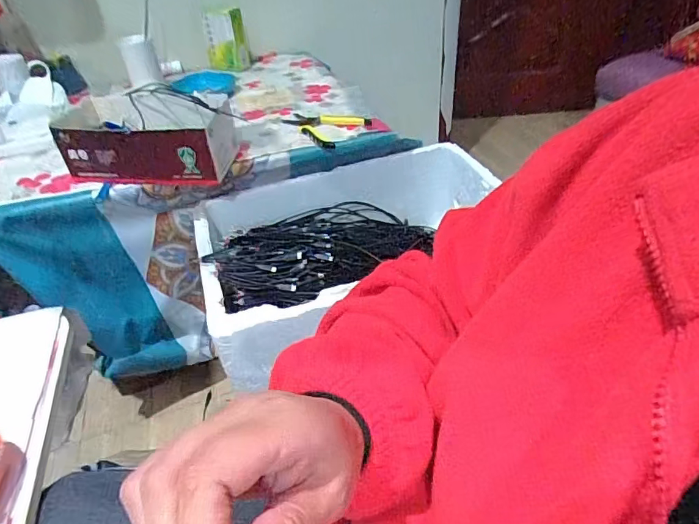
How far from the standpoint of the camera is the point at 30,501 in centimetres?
37.9

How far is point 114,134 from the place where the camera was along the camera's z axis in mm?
667

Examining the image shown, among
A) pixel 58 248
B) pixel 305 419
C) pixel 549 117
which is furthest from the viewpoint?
pixel 549 117

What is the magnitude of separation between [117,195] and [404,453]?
651mm

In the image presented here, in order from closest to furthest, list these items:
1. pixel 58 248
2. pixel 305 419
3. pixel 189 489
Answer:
pixel 189 489, pixel 305 419, pixel 58 248

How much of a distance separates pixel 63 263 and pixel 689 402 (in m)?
0.858

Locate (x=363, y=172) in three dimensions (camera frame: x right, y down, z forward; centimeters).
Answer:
(2.7, -16.8, 86.9)

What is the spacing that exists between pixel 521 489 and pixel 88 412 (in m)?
1.069

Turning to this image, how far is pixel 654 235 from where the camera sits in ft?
0.583

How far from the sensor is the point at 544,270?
0.235 metres

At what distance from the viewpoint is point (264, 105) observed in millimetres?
940

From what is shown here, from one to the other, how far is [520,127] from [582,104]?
446 millimetres

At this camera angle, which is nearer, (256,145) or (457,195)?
(256,145)

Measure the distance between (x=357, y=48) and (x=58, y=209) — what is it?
87.4 cm

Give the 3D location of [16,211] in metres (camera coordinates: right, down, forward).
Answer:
(-0.500, -0.077, 0.696)

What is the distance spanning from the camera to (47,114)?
0.808 meters

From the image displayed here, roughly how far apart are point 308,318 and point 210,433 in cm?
43.3

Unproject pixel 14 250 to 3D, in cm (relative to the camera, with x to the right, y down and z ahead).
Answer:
(-52.2, -1.9, 72.3)

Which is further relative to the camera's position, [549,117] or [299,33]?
[549,117]

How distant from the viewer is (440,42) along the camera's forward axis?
5.040 feet

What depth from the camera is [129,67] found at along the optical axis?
99.4 centimetres

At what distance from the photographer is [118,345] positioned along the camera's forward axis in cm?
87.3

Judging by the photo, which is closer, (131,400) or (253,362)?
(253,362)
